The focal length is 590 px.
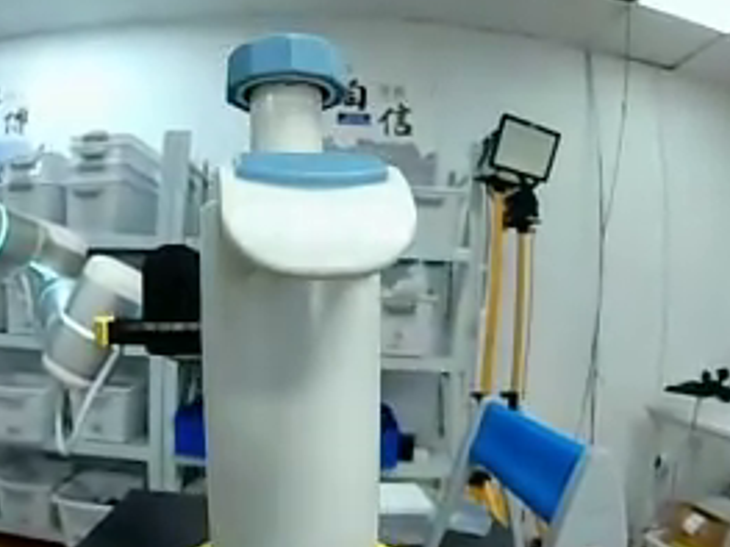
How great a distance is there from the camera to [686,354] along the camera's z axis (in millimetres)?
2884

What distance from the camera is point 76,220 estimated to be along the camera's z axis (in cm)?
216.1

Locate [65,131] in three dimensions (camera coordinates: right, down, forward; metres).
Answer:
(-1.512, -0.768, 2.679)

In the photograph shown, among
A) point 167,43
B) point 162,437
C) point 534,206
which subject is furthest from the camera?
point 167,43

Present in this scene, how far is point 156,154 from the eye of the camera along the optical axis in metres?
2.450

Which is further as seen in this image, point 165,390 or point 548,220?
point 548,220

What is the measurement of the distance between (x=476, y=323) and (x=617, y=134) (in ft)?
5.074

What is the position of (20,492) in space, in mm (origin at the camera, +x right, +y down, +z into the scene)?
(-1406, 882, 1981)

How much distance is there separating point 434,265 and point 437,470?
906mm

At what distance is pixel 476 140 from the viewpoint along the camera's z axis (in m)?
2.846

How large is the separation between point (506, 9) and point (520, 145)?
1.094m

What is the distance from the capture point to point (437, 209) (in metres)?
2.255

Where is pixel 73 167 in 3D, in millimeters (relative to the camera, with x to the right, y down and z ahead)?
(-1185, -463, 2185)

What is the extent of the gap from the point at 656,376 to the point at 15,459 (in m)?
3.280

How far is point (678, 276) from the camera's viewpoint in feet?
9.550

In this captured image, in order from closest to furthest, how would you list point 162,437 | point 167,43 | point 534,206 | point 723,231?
point 162,437 → point 534,206 → point 167,43 → point 723,231

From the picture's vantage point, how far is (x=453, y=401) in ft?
8.583

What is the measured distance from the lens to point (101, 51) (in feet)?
8.952

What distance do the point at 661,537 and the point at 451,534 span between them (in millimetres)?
1862

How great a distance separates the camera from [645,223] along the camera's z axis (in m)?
2.912

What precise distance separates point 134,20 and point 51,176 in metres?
1.119

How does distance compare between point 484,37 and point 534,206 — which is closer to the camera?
point 534,206

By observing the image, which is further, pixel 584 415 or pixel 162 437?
pixel 584 415
